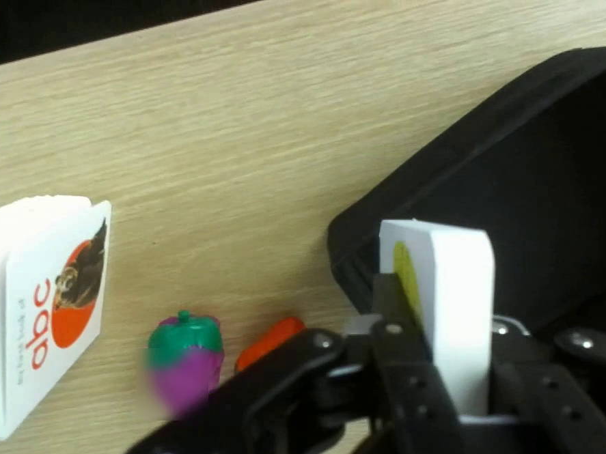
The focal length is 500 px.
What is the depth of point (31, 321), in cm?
23.1
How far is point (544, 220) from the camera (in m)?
0.298
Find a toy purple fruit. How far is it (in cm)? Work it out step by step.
Location: (184, 343)
Edges: (150, 368), (223, 355)
Size in the image = √((223 − 150)² + (368 − 355)²) = 74 px
True size ≈ 4.2 cm
Depth = focal length × true size ÷ size in the image = 500 × 4.2 ÷ 74 = 28.4 cm
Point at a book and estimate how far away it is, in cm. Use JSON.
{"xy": [5, 274], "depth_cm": 20.9}
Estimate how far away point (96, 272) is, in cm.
29.5
